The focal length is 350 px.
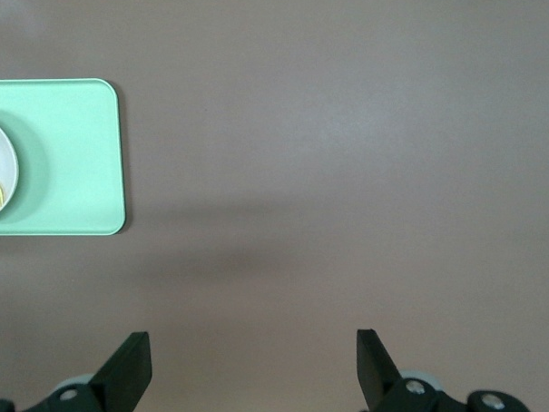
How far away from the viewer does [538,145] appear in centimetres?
56.8

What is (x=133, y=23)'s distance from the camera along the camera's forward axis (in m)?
0.57

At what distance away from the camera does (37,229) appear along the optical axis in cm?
62.4

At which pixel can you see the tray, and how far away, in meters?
(71,152), 0.605 meters

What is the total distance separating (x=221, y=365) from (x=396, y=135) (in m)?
0.51

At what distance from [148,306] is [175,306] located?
0.165ft

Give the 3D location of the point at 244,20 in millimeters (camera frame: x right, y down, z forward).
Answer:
(-48, -300, 566)

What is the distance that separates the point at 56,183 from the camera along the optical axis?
2.010 feet

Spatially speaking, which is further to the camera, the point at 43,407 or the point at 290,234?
the point at 290,234

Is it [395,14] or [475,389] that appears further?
[475,389]

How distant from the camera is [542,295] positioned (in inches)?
23.58

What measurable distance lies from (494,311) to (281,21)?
24.10 inches

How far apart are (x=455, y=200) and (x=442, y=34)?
26.9 centimetres

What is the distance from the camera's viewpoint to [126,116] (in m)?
0.59

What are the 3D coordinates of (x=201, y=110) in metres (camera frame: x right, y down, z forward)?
(-0.121, -0.160, 0.588)

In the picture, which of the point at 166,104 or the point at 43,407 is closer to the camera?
the point at 43,407

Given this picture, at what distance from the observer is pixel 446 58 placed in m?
0.56

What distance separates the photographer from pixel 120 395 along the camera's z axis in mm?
120
